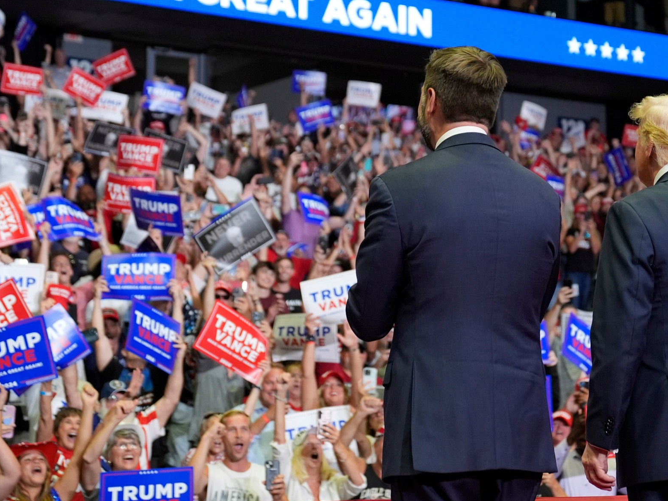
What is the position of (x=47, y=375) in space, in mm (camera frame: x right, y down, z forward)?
(-1249, 544, 4688)

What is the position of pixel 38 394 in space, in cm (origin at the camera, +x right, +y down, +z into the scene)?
(-149, 73, 543)

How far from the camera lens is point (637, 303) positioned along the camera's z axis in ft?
7.01

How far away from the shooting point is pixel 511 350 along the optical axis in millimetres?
1988

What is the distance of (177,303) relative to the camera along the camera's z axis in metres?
5.83

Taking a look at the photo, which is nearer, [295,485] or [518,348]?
[518,348]

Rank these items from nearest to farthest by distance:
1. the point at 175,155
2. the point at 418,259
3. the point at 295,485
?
1. the point at 418,259
2. the point at 295,485
3. the point at 175,155

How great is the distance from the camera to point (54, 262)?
20.4ft

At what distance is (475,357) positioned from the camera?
1.95 meters

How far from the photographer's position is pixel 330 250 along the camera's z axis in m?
7.65

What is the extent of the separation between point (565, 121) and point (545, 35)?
404 centimetres

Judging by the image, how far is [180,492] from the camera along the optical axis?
4197 mm

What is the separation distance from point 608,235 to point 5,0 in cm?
842

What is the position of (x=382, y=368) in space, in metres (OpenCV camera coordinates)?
(0.26, 0.63, 5.80)

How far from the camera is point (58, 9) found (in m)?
9.85

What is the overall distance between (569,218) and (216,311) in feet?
15.1

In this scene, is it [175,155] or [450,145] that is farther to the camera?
[175,155]

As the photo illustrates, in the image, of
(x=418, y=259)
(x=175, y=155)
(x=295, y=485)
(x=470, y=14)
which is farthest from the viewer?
(x=470, y=14)

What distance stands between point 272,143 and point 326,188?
0.67 metres

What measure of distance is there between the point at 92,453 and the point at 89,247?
2481 mm

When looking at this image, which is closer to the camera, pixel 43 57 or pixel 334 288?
pixel 334 288

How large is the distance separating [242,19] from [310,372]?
4081 mm

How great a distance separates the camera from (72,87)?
25.3 feet
